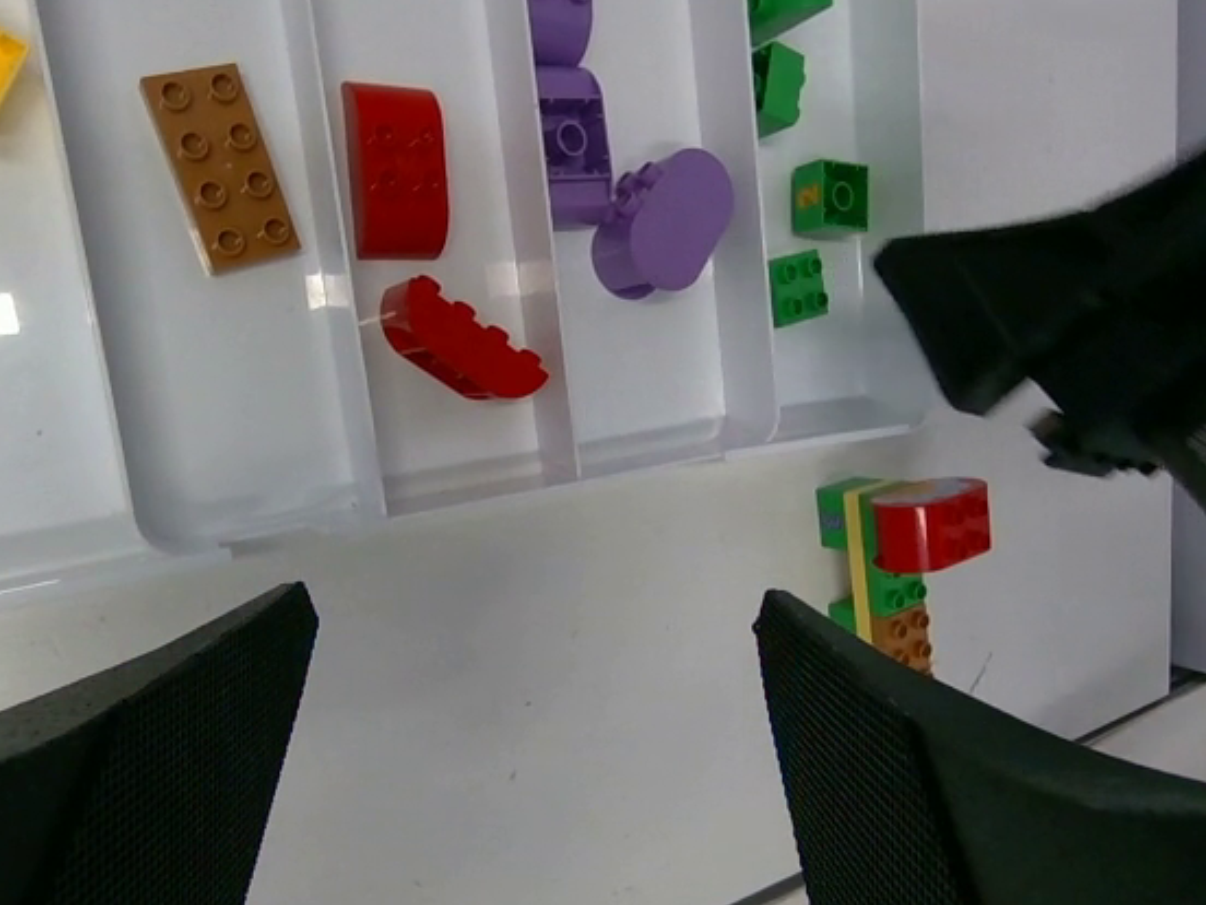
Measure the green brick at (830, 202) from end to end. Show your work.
True size ≈ 3.6 cm
Edges: (830, 160), (830, 237)
Size in pixels = 237 - 160 = 77 px
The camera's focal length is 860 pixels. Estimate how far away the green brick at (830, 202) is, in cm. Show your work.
Distance from the camera = focal length × true size / size in pixels = 860 × 3.6 / 77 = 40.2 cm
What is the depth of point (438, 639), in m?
0.353
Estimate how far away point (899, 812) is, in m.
0.087
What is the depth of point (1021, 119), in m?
0.498
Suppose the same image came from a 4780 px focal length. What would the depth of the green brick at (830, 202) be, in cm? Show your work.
Distance from the camera = focal length × true size / size in pixels = 4780 × 3.6 / 77 = 223.5 cm
